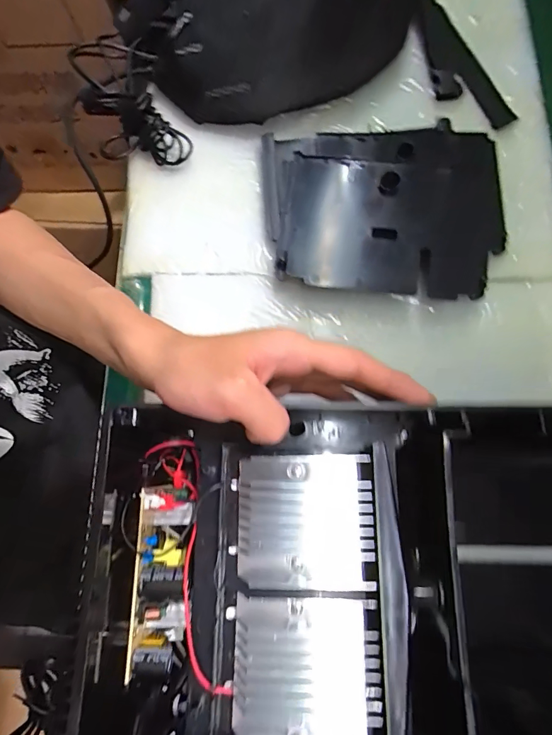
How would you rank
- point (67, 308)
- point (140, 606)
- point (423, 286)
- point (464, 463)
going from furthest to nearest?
point (423, 286)
point (464, 463)
point (67, 308)
point (140, 606)

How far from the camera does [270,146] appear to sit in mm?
391

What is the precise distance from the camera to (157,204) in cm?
39.8

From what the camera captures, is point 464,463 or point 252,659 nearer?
point 252,659

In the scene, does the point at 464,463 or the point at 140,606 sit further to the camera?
the point at 464,463

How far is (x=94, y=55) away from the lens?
393 millimetres

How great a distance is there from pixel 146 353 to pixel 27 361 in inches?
6.14

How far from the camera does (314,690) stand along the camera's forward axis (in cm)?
19.5

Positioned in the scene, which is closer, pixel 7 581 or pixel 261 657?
pixel 261 657

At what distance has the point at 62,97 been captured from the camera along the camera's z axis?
1.795 ft

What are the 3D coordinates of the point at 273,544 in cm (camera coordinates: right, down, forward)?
(-0.1, 9.5, 21.2)

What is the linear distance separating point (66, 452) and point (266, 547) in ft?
0.79

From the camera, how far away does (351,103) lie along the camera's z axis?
1.337 feet

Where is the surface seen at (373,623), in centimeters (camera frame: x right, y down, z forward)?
(4.9, 13.0, 20.1)

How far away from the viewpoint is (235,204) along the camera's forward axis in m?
0.40

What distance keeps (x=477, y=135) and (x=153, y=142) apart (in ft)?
1.02

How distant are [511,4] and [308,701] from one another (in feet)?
2.15

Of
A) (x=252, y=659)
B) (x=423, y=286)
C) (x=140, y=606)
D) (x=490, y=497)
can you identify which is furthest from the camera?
(x=490, y=497)

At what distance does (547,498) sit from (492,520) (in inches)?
2.10

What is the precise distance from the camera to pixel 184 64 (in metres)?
0.39

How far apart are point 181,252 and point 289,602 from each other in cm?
30.8

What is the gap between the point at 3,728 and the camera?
60.0cm

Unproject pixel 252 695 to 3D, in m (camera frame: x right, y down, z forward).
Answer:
(-0.012, 0.164, 0.198)
